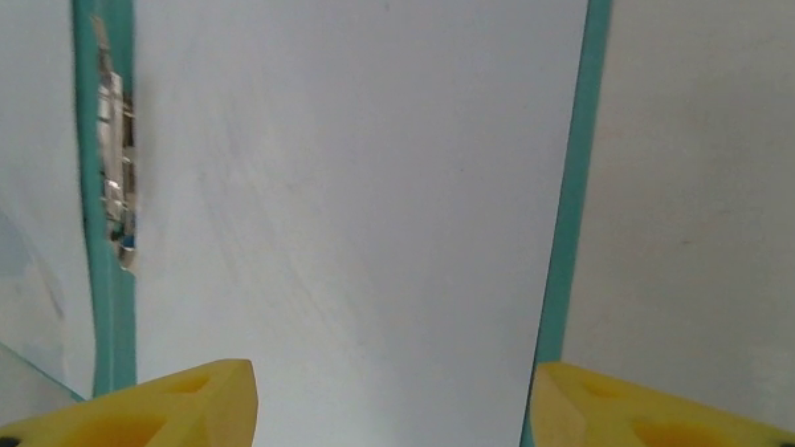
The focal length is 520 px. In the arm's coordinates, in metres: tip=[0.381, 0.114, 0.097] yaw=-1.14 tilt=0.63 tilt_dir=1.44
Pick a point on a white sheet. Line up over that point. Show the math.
White sheet: pixel (358, 49)
Where the gripper would land: (530, 274)
Offset right in the image: about -0.066 m
Offset up in the image: about 0.072 m
Image right, in the arm's axes = (cos(yaw), sin(yaw)) = (cos(-1.14), sin(-1.14)) = (0.418, -0.909)
Image up, in the arm's axes = (-sin(yaw), cos(yaw)) = (0.909, 0.418)
Move = offset right * image right + offset up * image up = -0.066 * (0.418, -0.909) + 0.072 * (0.909, 0.418) = (0.038, 0.090) m
Goal = tip + move = (0.381, 0.114) + (0.038, 0.090) = (0.419, 0.204) m
Distance to move = sqrt(0.038^2 + 0.090^2) = 0.098 m
Lined up before moving (within 0.02 m)? 0.098 >= 0.02, so no
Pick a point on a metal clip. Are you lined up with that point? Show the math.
Metal clip: pixel (114, 106)
Where the gripper would land: (530, 274)
Offset right in the image: about -0.191 m
Offset up in the image: about 0.053 m
Image right, in the arm's axes = (cos(yaw), sin(yaw)) = (cos(-1.14), sin(-1.14)) = (0.418, -0.909)
Image up, in the arm's axes = (-sin(yaw), cos(yaw)) = (0.909, 0.418)
Move = offset right * image right + offset up * image up = -0.191 * (0.418, -0.909) + 0.053 * (0.909, 0.418) = (-0.032, 0.196) m
Goal = tip + move = (0.381, 0.114) + (-0.032, 0.196) = (0.349, 0.310) m
Distance to move = sqrt((-0.032)^2 + 0.196^2) = 0.199 m
Lined up (within 0.02 m)? 0.199 >= 0.02, so no
